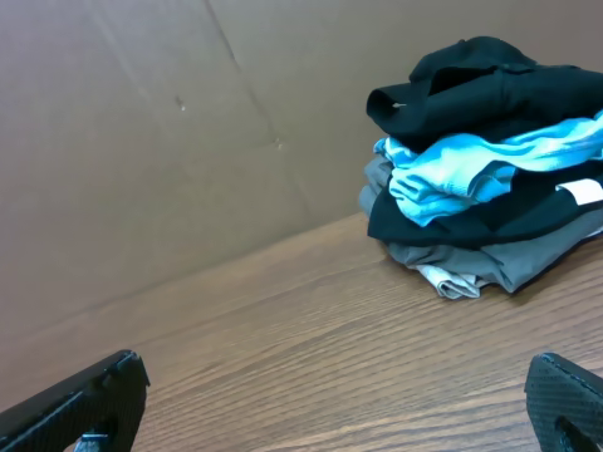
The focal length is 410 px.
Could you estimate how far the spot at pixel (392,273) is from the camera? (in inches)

17.8

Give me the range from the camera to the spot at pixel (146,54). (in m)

0.572

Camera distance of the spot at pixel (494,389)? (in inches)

10.8

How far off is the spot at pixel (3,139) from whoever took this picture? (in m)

0.638

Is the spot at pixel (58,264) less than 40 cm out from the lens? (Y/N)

N.

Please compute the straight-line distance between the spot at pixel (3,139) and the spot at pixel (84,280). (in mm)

255

